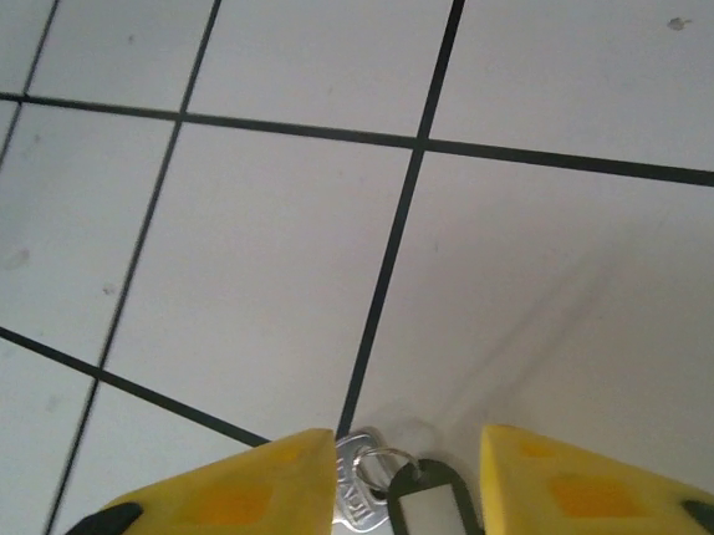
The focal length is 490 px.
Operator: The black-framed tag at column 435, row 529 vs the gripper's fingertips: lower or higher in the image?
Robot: lower
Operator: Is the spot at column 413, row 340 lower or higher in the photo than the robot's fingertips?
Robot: higher
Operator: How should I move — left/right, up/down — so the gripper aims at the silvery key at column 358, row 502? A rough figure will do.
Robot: left by 1 inch, down by 2 inches
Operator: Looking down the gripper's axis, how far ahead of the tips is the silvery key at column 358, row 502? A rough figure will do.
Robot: 1 inch
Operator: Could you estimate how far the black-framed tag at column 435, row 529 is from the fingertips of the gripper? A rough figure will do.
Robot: 2 inches
